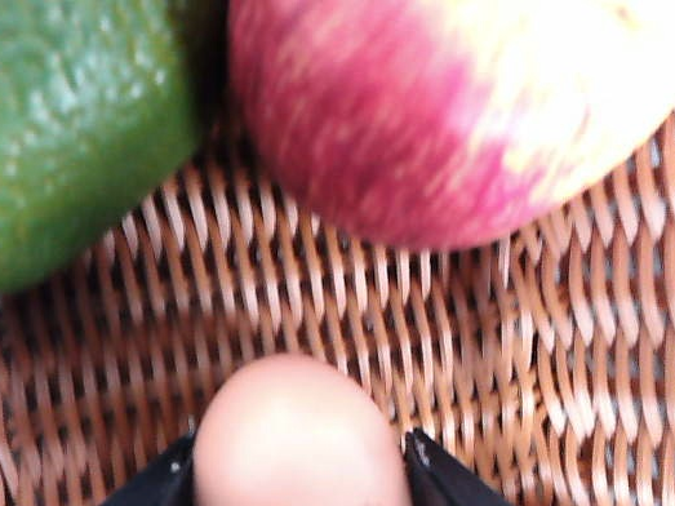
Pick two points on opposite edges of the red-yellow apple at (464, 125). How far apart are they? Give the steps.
Real span ≈ 6.1 cm
Edge pixels: (247, 125), (658, 125)
Span in the image = 658 - 247 = 411 px
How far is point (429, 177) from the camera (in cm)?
7.8
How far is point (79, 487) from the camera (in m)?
0.14
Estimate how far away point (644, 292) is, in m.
0.12
